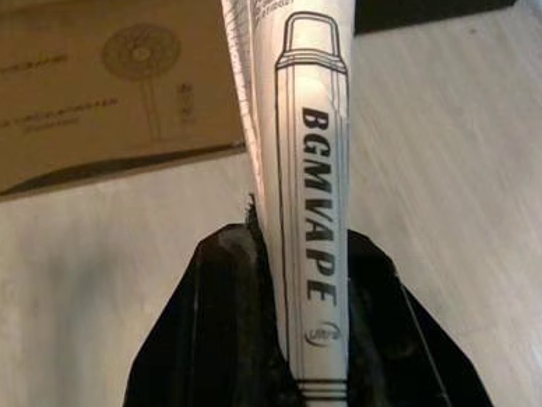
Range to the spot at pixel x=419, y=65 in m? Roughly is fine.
Around 0.92 m.
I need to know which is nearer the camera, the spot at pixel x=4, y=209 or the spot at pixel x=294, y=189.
The spot at pixel x=294, y=189.
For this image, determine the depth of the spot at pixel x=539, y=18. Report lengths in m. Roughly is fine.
Around 0.97 m.
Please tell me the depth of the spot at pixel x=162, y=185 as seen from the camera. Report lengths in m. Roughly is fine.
Around 0.79 m.
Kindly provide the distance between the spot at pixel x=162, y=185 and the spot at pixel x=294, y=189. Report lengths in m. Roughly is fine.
Around 0.74 m.
